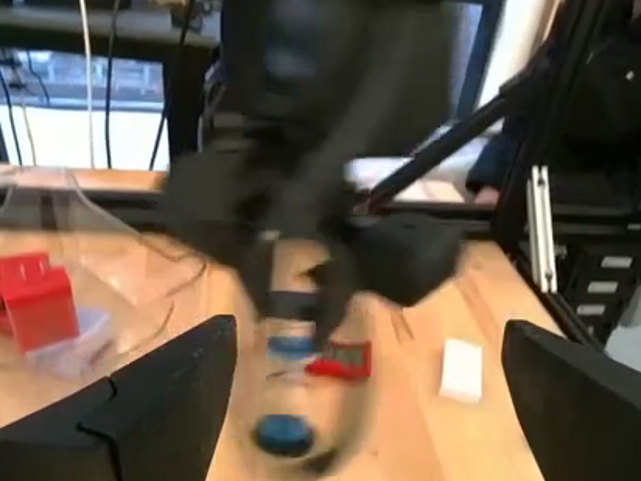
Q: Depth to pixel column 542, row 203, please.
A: 617 millimeters
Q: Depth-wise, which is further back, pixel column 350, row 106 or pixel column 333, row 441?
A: pixel column 333, row 441
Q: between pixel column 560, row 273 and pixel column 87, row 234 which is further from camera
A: pixel column 560, row 273
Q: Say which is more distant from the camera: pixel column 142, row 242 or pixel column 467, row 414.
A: pixel column 142, row 242
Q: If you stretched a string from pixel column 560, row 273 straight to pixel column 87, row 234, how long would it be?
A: 640 millimeters
